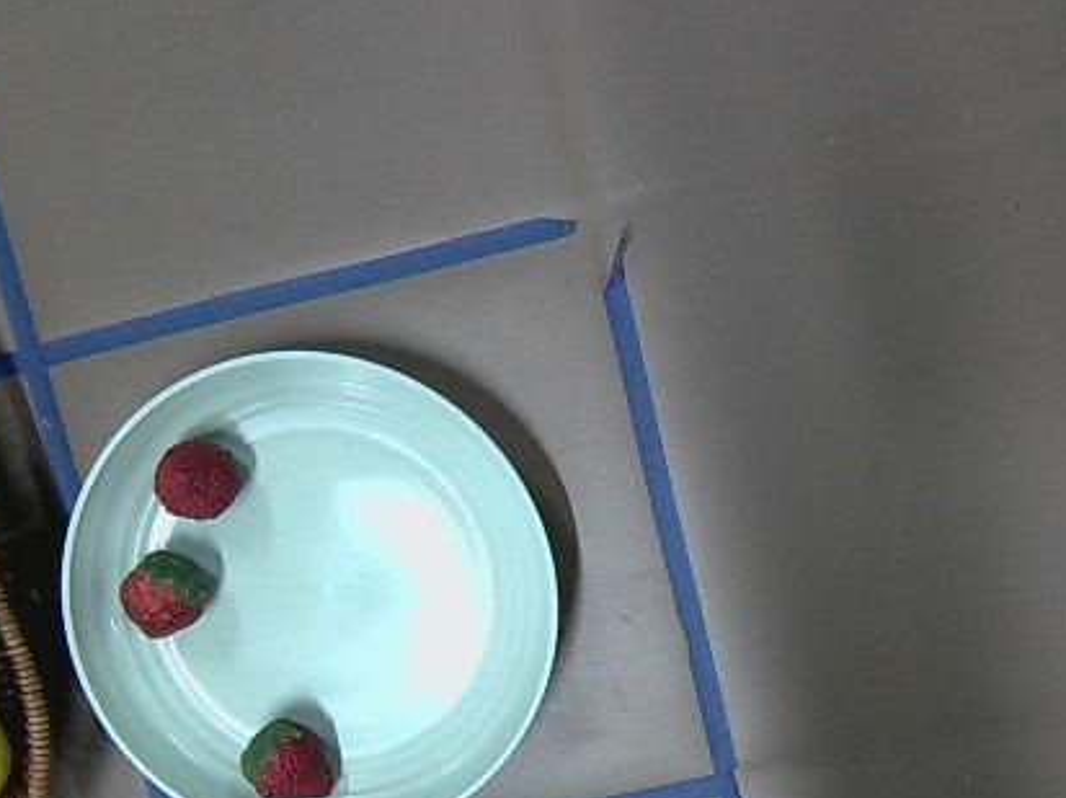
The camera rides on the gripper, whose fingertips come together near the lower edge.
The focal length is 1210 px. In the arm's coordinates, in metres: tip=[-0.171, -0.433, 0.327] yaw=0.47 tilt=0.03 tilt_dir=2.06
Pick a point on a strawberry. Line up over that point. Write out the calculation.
Strawberry: pixel (287, 763)
Where the gripper would land: (739, 440)
Gap right in the picture: about -0.180 m
Gap up in the picture: about -0.122 m
Picture right, in the arm's axes = (cos(yaw), sin(yaw)) = (cos(0.47), sin(0.47)) = (0.892, 0.453)
Picture up, in the arm's axes = (-sin(yaw), cos(yaw)) = (-0.453, 0.892)
Move = gap right * picture right + gap up * picture up = -0.180 * (0.892, 0.453) + (-0.122) * (-0.453, 0.892) = (-0.105, -0.190) m
New position = tip + move = (-0.171, -0.433) + (-0.105, -0.190) = (-0.276, -0.623) m
Length of the move = sqrt((-0.105)^2 + (-0.190)^2) = 0.217 m
Lined up already (within 0.02 m)? 0.217 >= 0.02, so no
